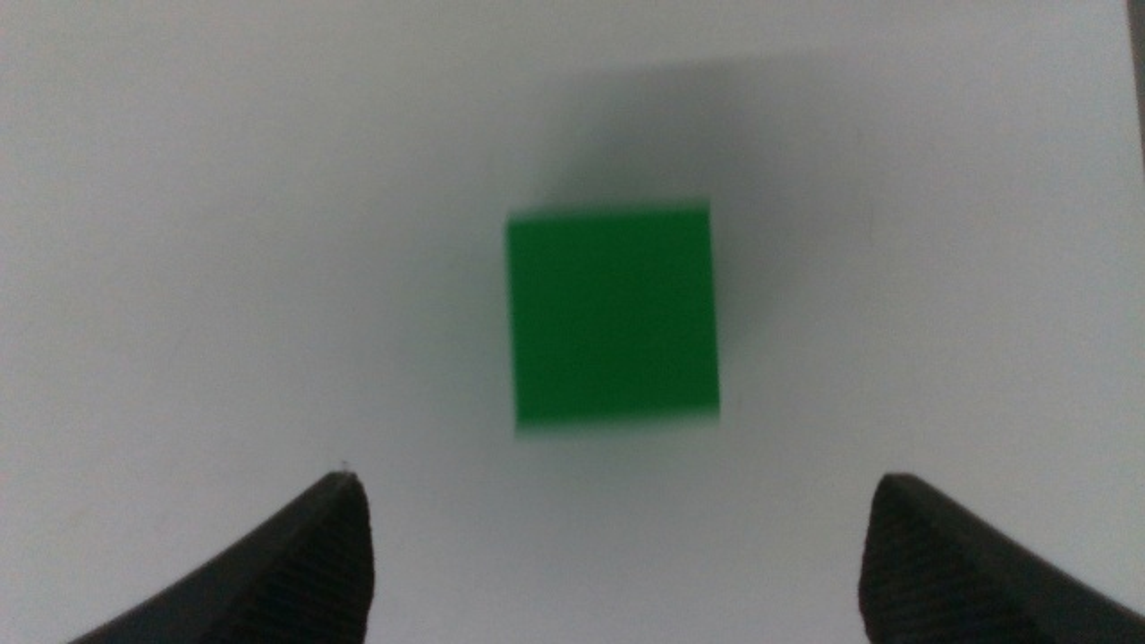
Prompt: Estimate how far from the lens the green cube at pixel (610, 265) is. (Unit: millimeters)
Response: Close to 185 mm.

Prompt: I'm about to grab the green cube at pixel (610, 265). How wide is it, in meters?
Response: Roughly 0.046 m.

